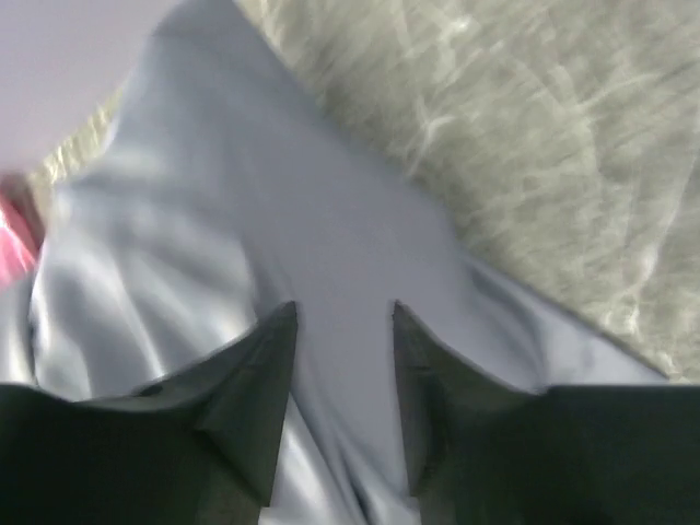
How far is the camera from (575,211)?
0.295 metres

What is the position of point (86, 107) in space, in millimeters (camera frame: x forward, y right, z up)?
(460, -294, 165)

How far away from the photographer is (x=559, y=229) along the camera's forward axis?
30.1 centimetres

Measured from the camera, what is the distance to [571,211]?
29.6 centimetres

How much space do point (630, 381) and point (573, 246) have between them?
0.104 metres

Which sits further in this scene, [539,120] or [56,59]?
[56,59]

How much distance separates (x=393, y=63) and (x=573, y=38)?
12.4 centimetres

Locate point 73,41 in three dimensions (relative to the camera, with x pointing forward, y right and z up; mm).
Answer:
(363, -243, 187)

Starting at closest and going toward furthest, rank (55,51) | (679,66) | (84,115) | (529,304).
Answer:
(679,66)
(529,304)
(55,51)
(84,115)

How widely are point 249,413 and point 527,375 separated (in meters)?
0.275

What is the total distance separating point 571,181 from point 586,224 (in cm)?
3.2

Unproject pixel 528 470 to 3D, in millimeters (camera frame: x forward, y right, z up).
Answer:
(36, 14, -18)

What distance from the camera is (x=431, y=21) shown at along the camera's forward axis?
1.010ft

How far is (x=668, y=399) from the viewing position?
33 mm

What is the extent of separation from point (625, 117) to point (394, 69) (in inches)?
6.38

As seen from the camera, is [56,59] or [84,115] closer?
[56,59]

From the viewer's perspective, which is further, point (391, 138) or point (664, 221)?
point (391, 138)

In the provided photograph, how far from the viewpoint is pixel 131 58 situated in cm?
41.4

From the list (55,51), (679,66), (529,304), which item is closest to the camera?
(679,66)

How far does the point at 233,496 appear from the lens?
2.97 inches

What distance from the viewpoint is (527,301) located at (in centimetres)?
32.0

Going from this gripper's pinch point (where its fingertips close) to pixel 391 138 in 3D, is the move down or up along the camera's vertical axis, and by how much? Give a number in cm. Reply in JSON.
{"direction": "up", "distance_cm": 11.4}

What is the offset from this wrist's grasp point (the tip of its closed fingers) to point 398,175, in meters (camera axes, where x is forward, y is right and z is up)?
(0.187, 0.036, 0.084)

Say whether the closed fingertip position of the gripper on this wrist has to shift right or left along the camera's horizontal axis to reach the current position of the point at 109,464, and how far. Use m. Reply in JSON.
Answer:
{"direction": "left", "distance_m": 0.021}

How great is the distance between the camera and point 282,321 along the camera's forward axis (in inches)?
4.86

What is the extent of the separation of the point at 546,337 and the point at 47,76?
488 millimetres

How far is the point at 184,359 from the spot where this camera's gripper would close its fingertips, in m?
0.116
